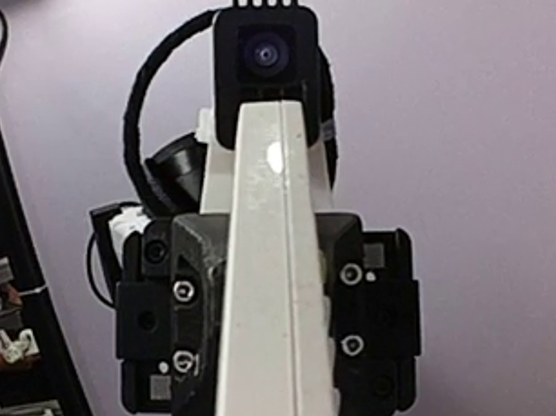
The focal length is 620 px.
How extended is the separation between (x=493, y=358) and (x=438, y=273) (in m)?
0.14

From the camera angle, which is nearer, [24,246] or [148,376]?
[148,376]

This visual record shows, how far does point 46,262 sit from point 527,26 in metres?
0.68

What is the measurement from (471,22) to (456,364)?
16.60 inches

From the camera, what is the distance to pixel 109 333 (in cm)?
78.4

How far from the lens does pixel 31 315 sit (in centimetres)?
77.9

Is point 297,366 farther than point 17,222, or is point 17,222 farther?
point 17,222

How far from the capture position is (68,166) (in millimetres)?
755

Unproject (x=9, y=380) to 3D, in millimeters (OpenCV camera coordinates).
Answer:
(-621, 397, 1313)

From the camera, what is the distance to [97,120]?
2.442 ft

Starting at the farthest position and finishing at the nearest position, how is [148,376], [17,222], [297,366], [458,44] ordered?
1. [17,222]
2. [458,44]
3. [148,376]
4. [297,366]

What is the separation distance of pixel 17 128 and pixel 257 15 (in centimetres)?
64.1

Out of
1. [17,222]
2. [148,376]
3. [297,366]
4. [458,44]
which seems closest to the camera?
[297,366]

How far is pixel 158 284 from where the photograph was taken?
0.634 feet

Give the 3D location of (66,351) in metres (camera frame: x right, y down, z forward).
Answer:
(-0.286, 0.193, 0.792)

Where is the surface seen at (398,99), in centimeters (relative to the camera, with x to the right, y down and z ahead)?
(14.2, -12.8, 71.5)

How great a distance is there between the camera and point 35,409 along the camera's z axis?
127.1 centimetres

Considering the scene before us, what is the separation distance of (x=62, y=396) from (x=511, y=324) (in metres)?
0.60

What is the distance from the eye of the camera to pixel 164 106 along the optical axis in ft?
2.41

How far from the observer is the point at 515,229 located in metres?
0.72

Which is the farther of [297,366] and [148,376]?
[148,376]

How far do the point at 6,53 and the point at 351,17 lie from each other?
0.44m

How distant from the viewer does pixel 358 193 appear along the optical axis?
733 mm
